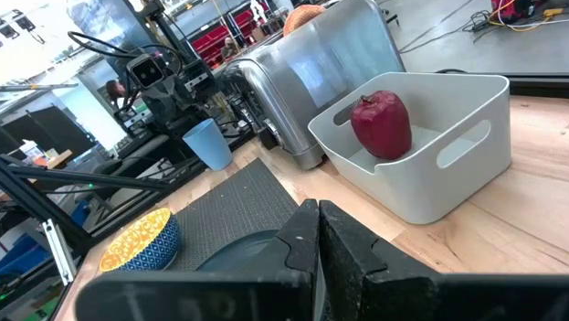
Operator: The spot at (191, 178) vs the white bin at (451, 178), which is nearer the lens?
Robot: white bin at (451, 178)
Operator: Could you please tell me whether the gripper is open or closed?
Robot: The gripper looks closed, with its black fingers together.
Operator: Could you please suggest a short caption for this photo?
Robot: Robot workspace with kitchen items
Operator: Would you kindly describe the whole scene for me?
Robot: A black gripper reaches over a light wooden tabletop that appears tilted in the view. On the table are a white bin holding a dark red apple-like object, a shiny metal toaster, a light blue cup, a patterned bowl with a yellow inside, and a dark plate near a dark grey mat. Behind them are robotic equipment, cables and a cluttered room that looks like a lab or workshop.
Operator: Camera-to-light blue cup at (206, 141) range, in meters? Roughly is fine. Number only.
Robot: 0.65
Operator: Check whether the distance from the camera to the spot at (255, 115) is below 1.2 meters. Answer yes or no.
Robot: Yes
